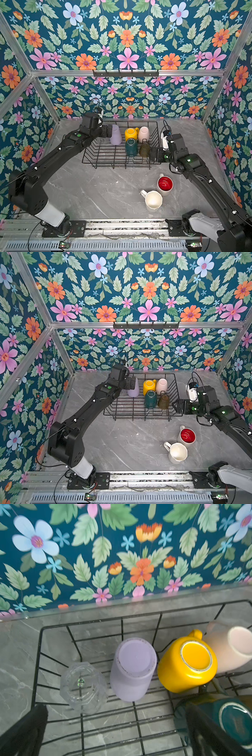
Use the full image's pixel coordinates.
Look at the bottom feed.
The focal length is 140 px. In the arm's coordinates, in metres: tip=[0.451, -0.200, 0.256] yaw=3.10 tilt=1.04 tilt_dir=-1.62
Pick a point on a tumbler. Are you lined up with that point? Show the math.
Tumbler: pixel (132, 670)
Spot straight below the gripper: (114, 723)
Error right in the picture ~ 0.025 m
Error up in the picture ~ 0.055 m
Picture right, in the arm's axes = (cos(yaw), sin(yaw)) = (cos(3.10), sin(3.10)) = (-0.999, 0.042)
Picture up, in the arm's axes = (-sin(yaw), cos(yaw)) = (-0.042, -0.999)
Move = error right * picture right + error up * picture up = 0.025 * (-0.999, 0.042) + 0.055 * (-0.042, -0.999) = (-0.027, -0.054) m
New position = tip + move = (0.451, -0.200) + (-0.027, -0.054) = (0.424, -0.254) m
Distance to move = sqrt((-0.027)**2 + (-0.054)**2) = 0.060 m
Lined up (within 0.02 m)? 0.060 >= 0.02, so no
